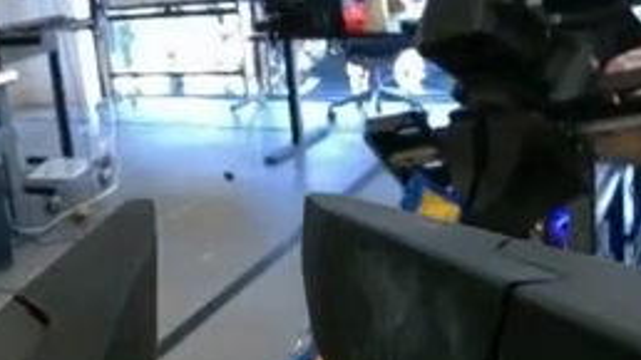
Q1. dist the spot at pixel (224,140) to the spot at pixel (172,110)? In centimeters, please. Format: JSON
A1. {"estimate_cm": 48}

Q2. What's the spatial distance between the spot at pixel (349,274) and the spot at pixel (351,182)? In centimeters, please. Format: JSON
A2. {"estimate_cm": 408}

Q3. how far the spot at pixel (356,301) from the spot at pixel (257,142)
In centimeters, please. Format: JSON
A3. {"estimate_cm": 491}

Q4. Estimate the distance from the camera to the spot at pixel (55,212). In centimeters, please. Format: JSON
A4. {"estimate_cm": 389}

